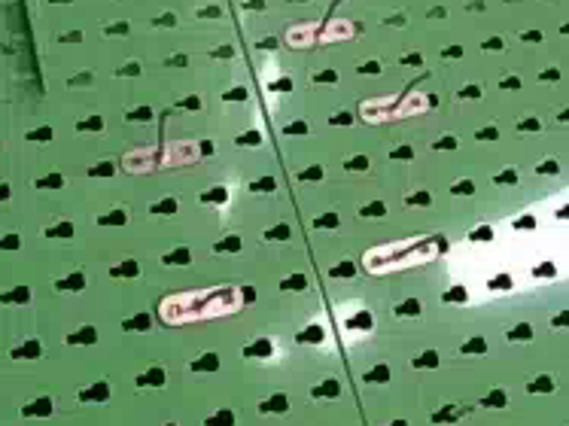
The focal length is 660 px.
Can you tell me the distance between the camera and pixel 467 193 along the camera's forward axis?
2.321 ft

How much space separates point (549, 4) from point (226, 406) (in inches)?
22.93

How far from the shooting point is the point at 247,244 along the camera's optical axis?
618mm

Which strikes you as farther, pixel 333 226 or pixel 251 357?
pixel 333 226

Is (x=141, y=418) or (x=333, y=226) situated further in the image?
(x=333, y=226)

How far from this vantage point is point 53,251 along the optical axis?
573mm

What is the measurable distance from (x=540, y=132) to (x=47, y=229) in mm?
517

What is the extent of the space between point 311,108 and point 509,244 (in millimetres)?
237

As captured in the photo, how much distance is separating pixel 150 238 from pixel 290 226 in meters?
0.134

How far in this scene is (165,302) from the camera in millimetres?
582

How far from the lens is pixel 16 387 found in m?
0.531

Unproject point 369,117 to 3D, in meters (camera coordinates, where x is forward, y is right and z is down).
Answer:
(0.691, 0.085, -0.099)

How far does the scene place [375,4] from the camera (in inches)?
29.13

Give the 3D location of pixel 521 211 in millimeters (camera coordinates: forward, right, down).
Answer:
(700, 235, -2)

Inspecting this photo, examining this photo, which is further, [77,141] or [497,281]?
[497,281]

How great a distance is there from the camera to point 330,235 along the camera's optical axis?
25.23 inches

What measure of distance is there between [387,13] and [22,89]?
402mm

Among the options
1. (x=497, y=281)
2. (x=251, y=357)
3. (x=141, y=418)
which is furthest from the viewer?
(x=497, y=281)

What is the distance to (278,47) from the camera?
0.696 meters

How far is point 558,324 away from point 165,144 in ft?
1.388

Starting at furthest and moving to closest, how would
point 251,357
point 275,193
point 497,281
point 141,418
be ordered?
point 497,281 > point 275,193 > point 251,357 > point 141,418

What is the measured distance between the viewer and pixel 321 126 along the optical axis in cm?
67.5

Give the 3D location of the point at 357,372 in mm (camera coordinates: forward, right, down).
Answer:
(609, 63, 143)
